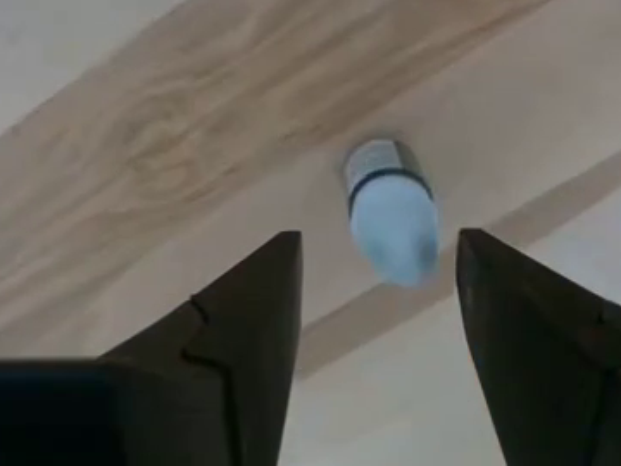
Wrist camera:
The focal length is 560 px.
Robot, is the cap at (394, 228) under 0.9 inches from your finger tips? yes
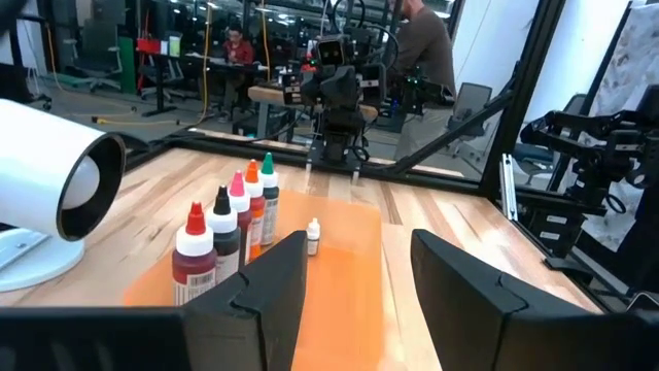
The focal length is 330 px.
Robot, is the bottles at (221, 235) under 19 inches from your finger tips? yes
